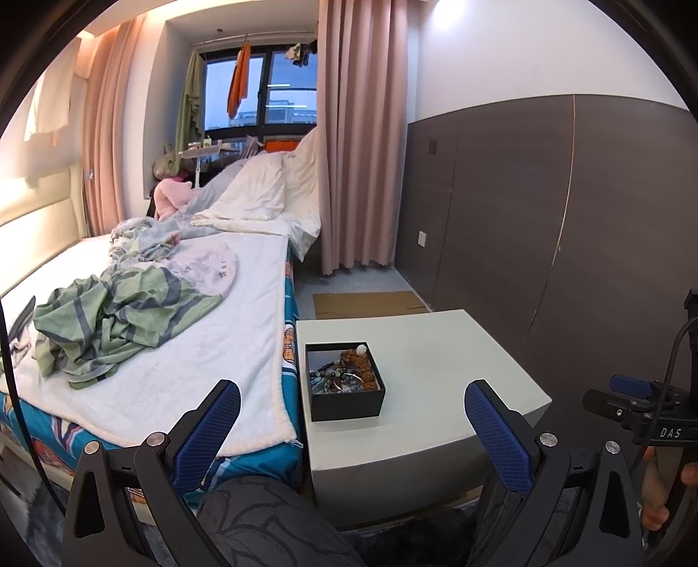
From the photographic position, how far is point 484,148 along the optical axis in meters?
0.97

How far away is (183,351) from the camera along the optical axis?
46.0 cm

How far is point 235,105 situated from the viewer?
5.602ft

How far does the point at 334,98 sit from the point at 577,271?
1665 mm

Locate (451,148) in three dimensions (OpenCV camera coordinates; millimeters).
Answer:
(552, -849, 1222)

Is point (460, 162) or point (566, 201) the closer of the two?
point (566, 201)

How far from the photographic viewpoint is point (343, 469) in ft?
0.99

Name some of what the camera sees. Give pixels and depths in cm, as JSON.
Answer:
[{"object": "bed", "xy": [186, 334], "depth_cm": 50.9}, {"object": "black box", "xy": [344, 379], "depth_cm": 42.4}, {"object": "worktop", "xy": [441, 349], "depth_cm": 54.2}]

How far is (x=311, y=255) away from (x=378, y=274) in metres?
0.54

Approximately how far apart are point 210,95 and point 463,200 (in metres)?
2.75

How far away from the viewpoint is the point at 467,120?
1032mm

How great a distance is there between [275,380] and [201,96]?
2598mm

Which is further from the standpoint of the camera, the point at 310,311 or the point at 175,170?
the point at 175,170

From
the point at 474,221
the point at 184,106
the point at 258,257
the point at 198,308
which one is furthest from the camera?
the point at 184,106

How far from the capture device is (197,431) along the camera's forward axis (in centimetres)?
7.5

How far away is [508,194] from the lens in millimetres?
886

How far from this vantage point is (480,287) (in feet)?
3.71

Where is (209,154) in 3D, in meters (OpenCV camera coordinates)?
(-1.090, -1.143, 1.623)
